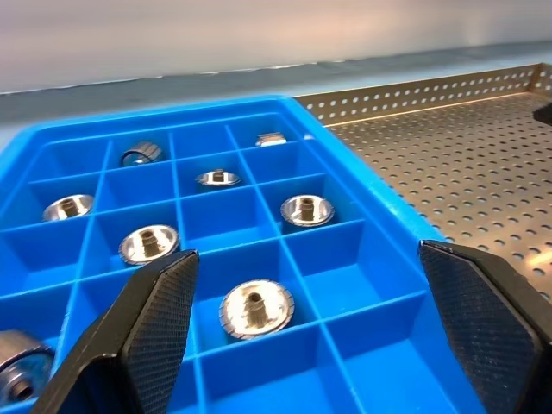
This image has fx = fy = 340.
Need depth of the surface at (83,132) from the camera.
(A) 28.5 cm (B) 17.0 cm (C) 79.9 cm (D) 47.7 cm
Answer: A
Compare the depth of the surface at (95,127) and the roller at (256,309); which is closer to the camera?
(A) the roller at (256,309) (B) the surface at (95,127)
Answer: A
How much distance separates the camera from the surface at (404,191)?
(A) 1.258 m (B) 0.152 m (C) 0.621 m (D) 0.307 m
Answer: D
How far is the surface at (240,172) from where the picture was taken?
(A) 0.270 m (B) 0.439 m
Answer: A
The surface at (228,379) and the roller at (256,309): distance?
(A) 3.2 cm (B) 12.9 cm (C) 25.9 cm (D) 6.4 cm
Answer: A
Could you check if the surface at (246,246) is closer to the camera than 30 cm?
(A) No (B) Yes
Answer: B
